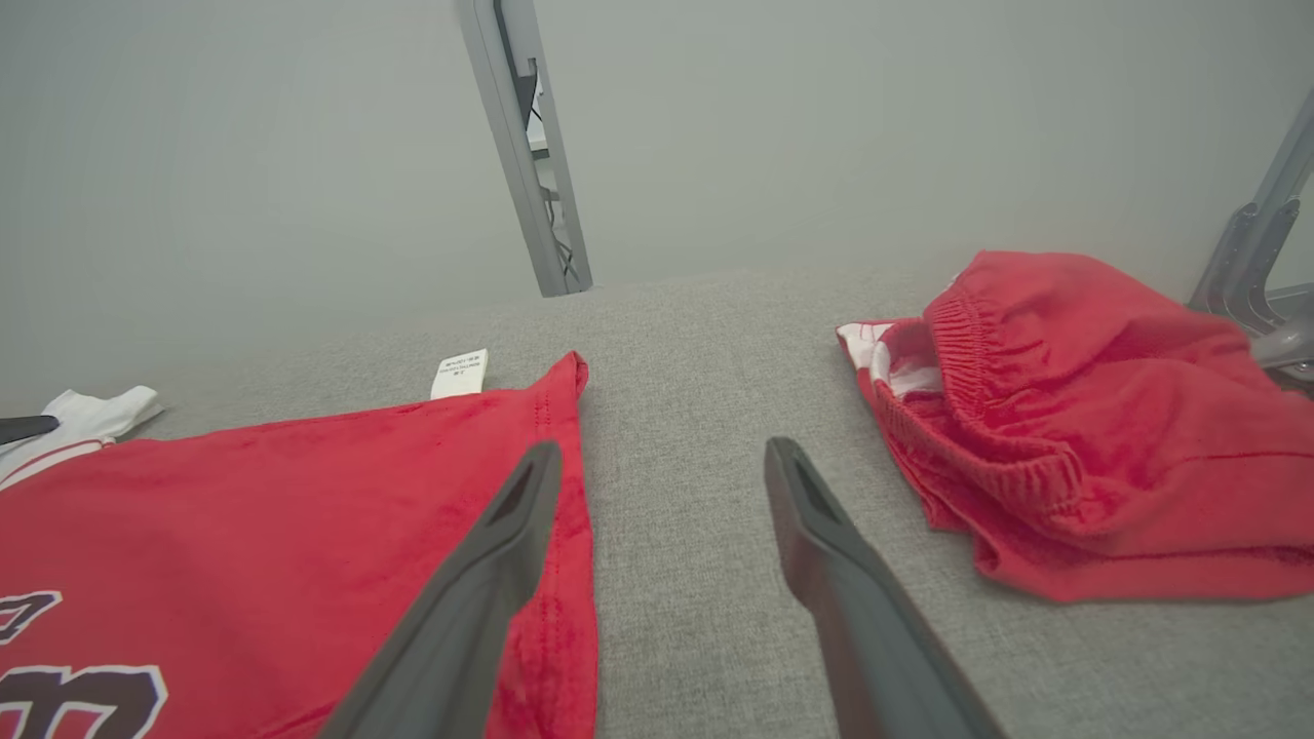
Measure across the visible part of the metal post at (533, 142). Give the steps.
True size ≈ 7.6 cm
Edge pixels: (497, 151), (562, 136)
Apparent size = √((562 − 497)² + (151 − 136)²) = 67 px
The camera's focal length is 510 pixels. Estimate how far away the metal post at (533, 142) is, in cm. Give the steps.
Distance from the camera = focal length × true size ÷ apparent size = 510 × 7.6 ÷ 67 = 57.9 cm
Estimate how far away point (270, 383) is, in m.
0.310
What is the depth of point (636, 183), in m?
0.616
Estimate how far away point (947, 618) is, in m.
0.149
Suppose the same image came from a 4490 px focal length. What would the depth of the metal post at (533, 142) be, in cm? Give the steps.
Distance from the camera = focal length × true size ÷ apparent size = 4490 × 7.6 ÷ 67 = 509.3 cm
